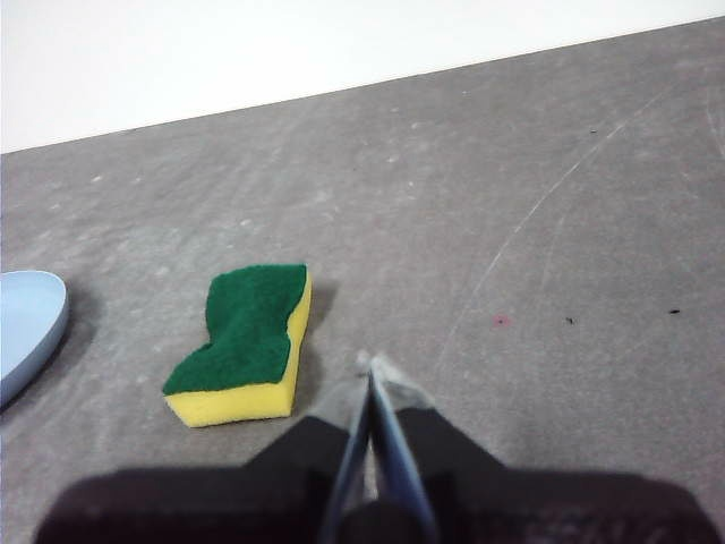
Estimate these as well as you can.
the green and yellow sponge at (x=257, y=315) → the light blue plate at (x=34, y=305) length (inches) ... 9
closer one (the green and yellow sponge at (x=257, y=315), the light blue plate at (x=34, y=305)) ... green and yellow sponge
